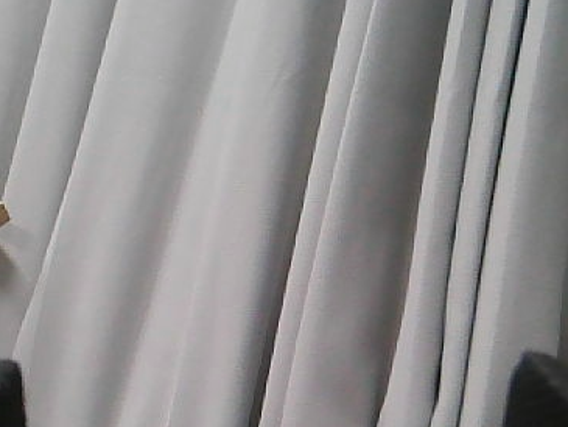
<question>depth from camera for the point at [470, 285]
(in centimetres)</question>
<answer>Around 57.9 cm</answer>
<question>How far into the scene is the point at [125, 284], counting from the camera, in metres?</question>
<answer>Around 0.835 m</answer>
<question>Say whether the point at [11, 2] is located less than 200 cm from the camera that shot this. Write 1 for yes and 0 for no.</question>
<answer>1</answer>
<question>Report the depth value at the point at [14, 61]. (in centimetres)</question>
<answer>Around 98.7 cm</answer>
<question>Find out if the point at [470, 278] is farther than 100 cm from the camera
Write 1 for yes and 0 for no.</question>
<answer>0</answer>
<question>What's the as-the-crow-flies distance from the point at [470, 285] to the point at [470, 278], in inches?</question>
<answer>Around 0.2 in</answer>
